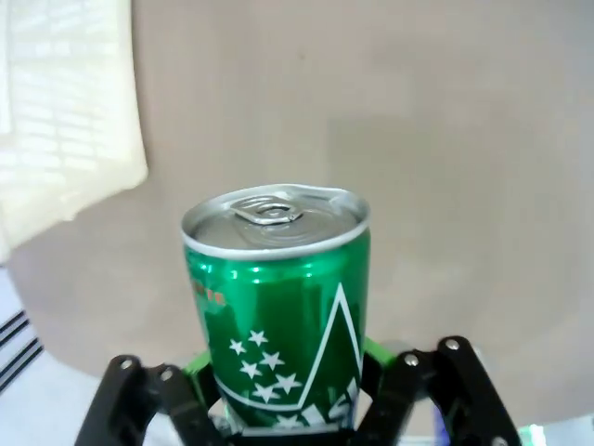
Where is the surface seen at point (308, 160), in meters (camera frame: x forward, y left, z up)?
(0.252, -0.009, 0.053)

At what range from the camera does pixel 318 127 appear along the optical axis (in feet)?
0.792

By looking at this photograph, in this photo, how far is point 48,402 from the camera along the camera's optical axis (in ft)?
2.556

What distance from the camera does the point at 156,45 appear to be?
243 millimetres

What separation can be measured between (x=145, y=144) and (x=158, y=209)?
0.210ft

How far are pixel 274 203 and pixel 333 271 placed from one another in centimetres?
4.0

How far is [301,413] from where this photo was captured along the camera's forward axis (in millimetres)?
101

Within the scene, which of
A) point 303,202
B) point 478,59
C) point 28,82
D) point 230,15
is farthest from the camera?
point 230,15

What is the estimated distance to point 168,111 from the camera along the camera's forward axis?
264mm

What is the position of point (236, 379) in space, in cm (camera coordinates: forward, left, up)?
(10.2, 2.0, -5.0)

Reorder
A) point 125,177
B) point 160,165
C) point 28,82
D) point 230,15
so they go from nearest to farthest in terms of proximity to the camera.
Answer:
point 28,82, point 230,15, point 125,177, point 160,165

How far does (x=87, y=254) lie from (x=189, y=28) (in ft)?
0.948

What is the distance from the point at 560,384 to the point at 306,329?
1.266 feet

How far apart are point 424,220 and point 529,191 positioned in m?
0.091

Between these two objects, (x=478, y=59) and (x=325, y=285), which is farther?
(x=478, y=59)

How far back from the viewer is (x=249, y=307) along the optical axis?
0.092m

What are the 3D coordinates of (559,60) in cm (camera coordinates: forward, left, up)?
(17.2, -19.8, 12.7)

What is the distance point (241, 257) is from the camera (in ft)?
0.293

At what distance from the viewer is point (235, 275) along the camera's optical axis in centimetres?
9.1

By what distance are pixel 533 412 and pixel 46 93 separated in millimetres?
579

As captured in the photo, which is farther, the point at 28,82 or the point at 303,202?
the point at 28,82

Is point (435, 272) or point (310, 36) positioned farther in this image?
point (435, 272)

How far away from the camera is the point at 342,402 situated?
4.24 inches
